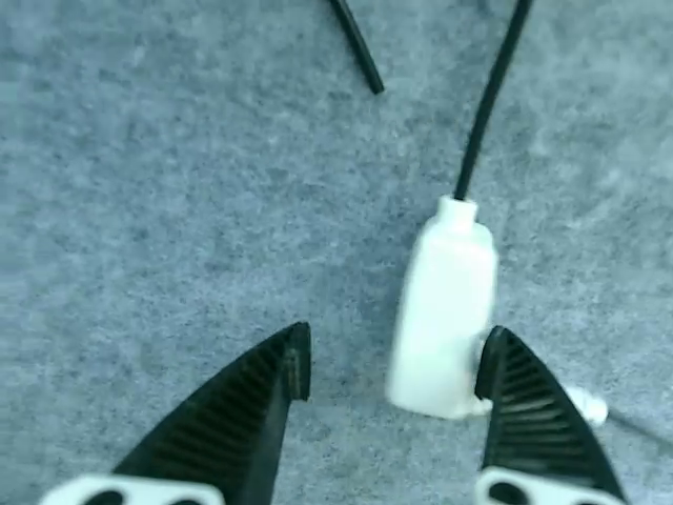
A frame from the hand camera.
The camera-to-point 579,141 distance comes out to 5.0 in.
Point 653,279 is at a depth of 5.7 in.
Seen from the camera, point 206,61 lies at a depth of 4.7 in.
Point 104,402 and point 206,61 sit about 4.7 in from each other.
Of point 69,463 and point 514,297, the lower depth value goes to point 514,297.
